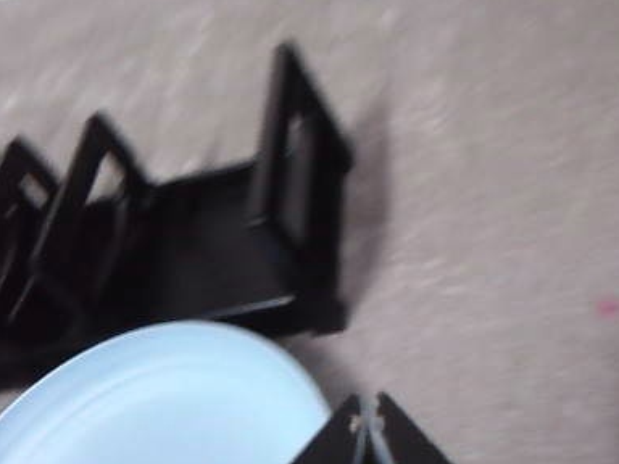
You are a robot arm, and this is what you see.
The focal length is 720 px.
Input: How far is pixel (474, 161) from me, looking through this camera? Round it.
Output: 0.35 meters
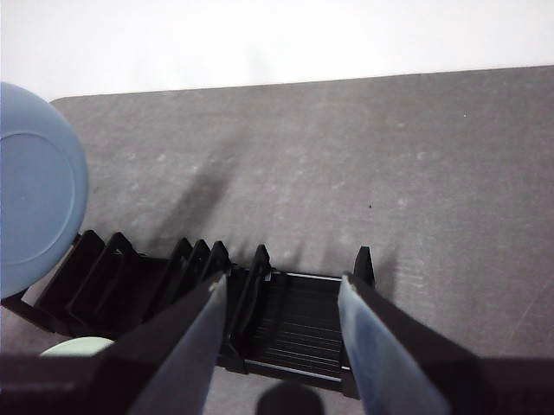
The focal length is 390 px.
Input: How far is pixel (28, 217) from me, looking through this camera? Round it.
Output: 0.36 meters
